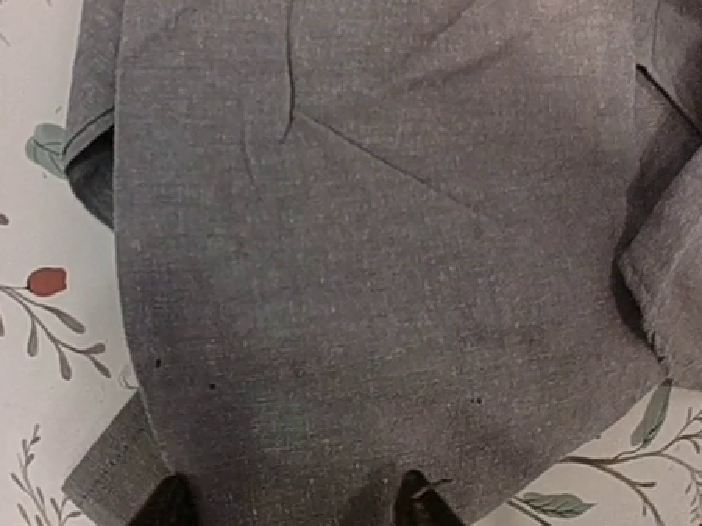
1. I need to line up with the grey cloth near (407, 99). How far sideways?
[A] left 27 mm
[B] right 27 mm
[B] right 27 mm
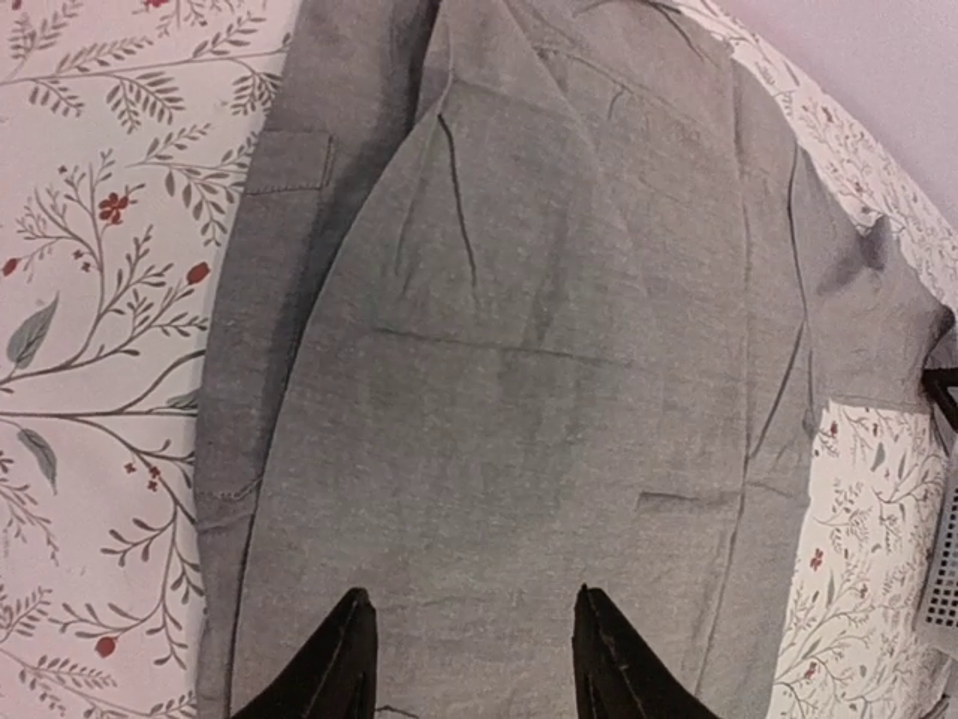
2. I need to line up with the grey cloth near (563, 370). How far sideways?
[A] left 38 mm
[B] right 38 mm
[B] right 38 mm
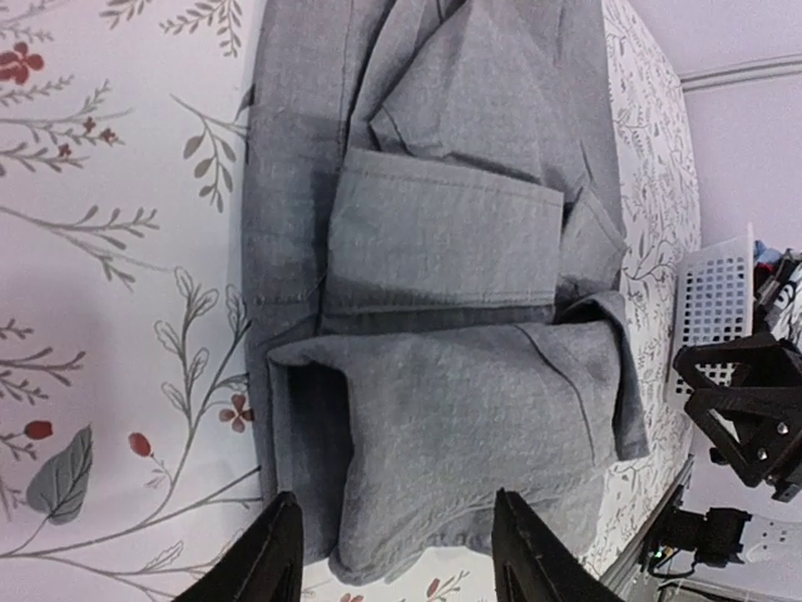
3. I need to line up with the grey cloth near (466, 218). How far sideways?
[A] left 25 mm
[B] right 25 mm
[B] right 25 mm
